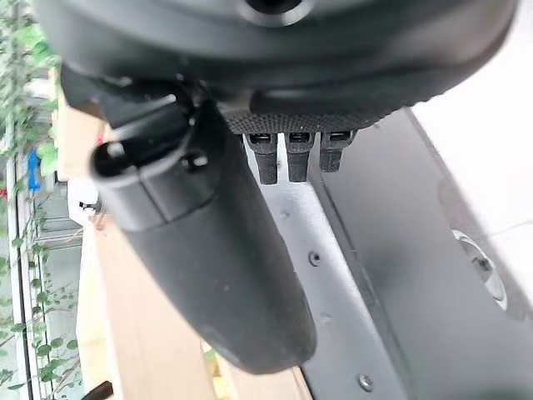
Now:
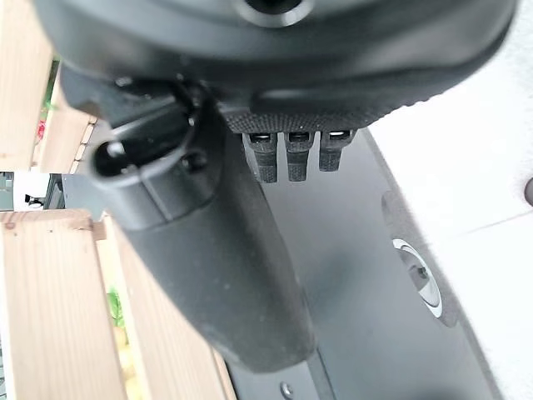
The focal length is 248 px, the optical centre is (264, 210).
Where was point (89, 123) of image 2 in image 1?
hidden
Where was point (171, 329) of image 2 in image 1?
hidden
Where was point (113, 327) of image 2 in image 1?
hidden
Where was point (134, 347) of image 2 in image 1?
hidden
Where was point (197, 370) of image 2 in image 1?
hidden
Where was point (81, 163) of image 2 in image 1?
hidden
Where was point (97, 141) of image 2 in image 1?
hidden
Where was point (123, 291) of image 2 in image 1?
hidden
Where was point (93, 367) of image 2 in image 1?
[178, 355]
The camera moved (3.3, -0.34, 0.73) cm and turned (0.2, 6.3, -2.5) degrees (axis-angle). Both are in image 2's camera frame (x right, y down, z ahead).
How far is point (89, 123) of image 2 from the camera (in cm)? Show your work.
Match in image 1: hidden, so can't triangulate
Estimated depth ≈ 40.1 cm
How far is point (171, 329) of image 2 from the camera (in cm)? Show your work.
Match in image 1: hidden, so can't triangulate
Estimated depth ≈ 24.2 cm
